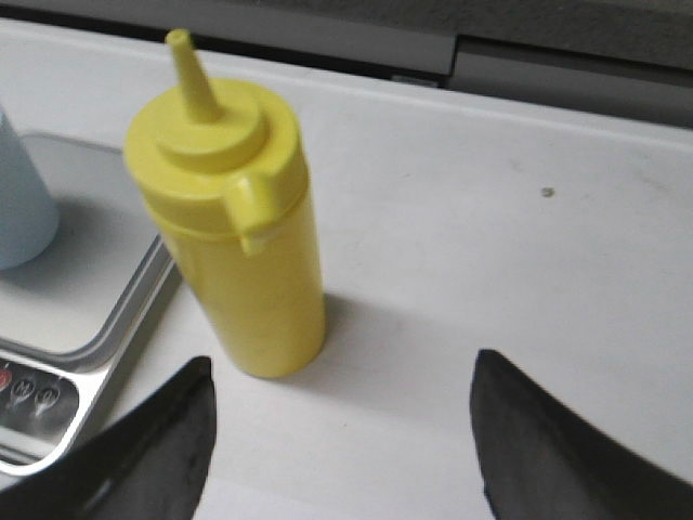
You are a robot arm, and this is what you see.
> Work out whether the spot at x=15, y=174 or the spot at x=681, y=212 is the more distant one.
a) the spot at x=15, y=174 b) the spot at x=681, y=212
b
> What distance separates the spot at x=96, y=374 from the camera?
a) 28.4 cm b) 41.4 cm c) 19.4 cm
a
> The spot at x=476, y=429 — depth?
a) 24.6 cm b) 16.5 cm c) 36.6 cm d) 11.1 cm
d
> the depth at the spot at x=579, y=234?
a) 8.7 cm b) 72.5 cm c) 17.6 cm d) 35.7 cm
d
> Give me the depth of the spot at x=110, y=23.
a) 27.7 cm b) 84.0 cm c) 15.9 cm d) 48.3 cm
d
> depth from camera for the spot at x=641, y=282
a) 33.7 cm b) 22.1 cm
a
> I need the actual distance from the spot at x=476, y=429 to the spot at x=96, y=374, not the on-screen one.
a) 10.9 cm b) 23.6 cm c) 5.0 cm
b
